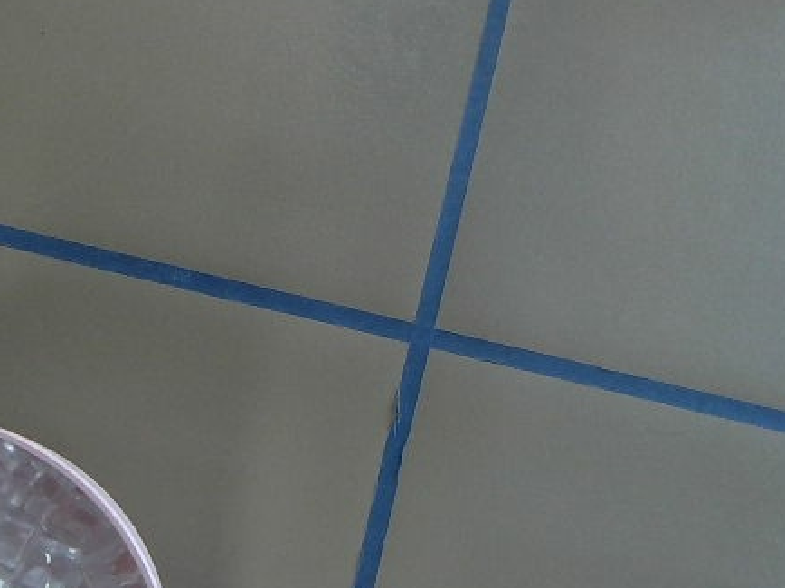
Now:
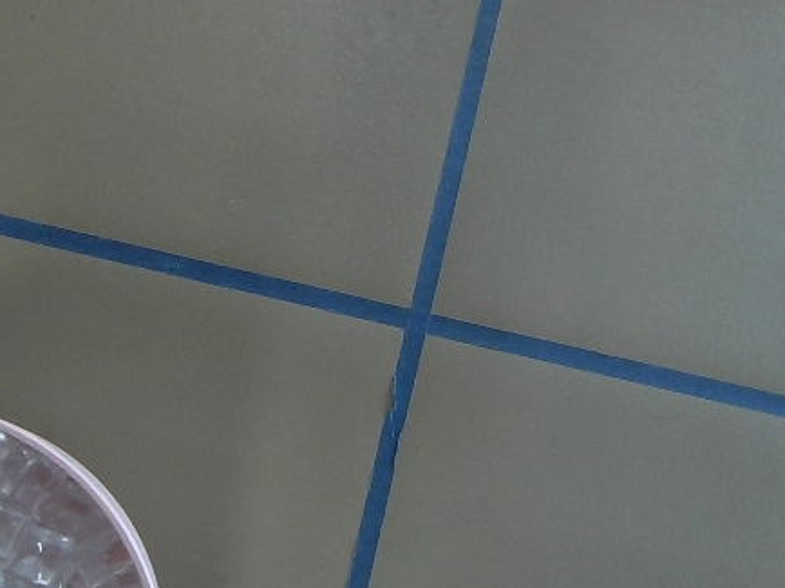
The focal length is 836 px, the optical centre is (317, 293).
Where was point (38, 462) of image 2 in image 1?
[47, 473]
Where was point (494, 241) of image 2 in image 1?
[498, 257]
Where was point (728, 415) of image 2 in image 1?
[728, 430]
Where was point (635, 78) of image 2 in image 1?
[638, 96]
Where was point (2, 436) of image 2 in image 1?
[11, 448]
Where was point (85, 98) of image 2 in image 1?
[95, 113]
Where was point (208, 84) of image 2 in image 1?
[216, 99]
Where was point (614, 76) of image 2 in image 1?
[616, 95]
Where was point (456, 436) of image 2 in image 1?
[460, 450]
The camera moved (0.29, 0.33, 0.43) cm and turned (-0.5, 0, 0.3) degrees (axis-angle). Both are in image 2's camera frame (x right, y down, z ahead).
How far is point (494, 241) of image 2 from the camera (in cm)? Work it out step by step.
Match in image 1: (498, 257)
Lens distortion: small
Corrected for the turn = (498, 257) rotated by (0.5, 0, -0.3) degrees = (498, 249)
Shift in y = 249 - 241 = 8 px, too small to triangulate
Depth by eye ≈ 40.7 cm
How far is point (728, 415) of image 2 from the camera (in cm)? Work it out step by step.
Match in image 1: (728, 430)
Lens distortion: small
Corrected for the turn = (728, 430) rotated by (0.5, 0, -0.3) degrees = (728, 420)
Shift in y = 420 - 415 = 5 px, too small to triangulate
Depth by eye ≈ 40.1 cm
